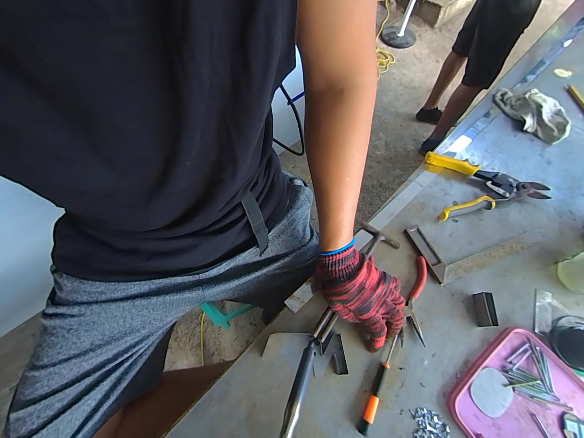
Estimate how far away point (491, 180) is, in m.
0.525
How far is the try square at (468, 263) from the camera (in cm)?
48.8
